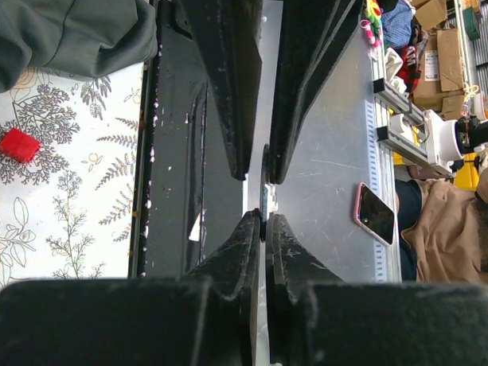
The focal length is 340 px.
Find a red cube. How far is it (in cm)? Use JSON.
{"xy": [18, 146], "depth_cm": 23.9}
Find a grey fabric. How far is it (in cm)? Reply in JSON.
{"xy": [75, 28], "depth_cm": 27.8}
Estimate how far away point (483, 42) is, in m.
3.714
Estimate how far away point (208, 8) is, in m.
0.094
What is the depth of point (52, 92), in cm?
27.4
